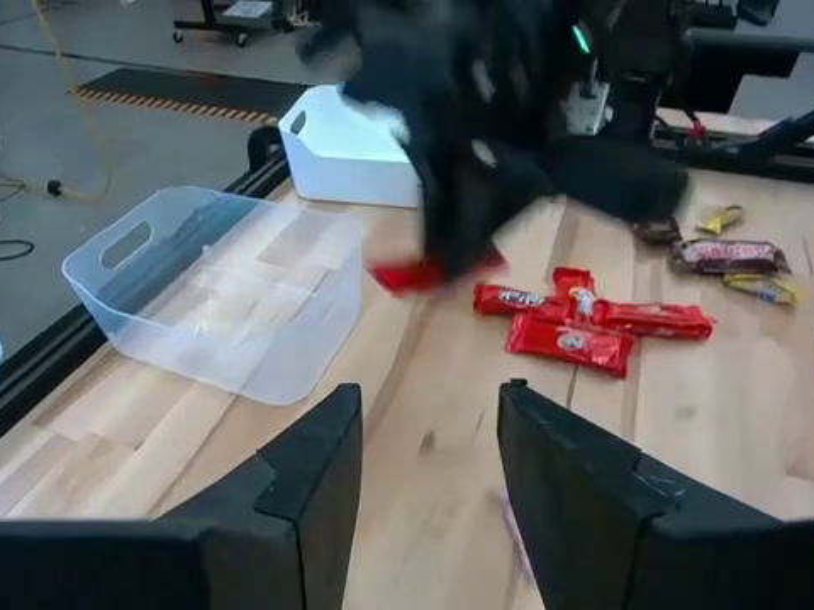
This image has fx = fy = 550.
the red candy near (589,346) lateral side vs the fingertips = right
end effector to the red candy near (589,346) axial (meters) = 0.28
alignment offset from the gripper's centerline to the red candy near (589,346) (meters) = 0.14 right and 0.11 down
